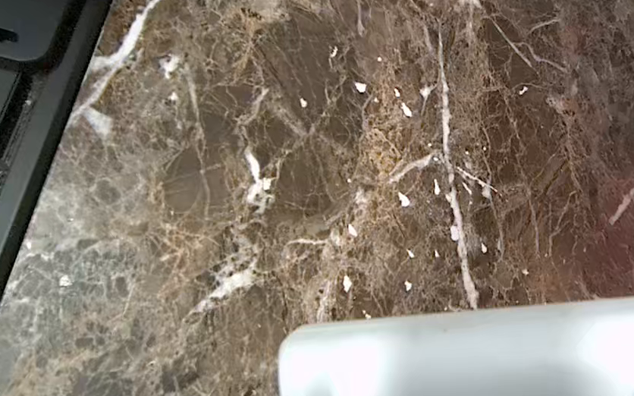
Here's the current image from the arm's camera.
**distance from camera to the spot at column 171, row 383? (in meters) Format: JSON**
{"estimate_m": 0.253}

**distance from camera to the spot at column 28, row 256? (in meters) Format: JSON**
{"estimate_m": 0.256}

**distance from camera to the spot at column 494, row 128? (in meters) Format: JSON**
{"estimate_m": 0.325}

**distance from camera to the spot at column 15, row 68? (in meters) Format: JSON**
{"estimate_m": 0.273}

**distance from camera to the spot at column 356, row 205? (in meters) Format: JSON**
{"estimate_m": 0.290}

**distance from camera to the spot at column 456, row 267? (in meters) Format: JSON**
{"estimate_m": 0.292}

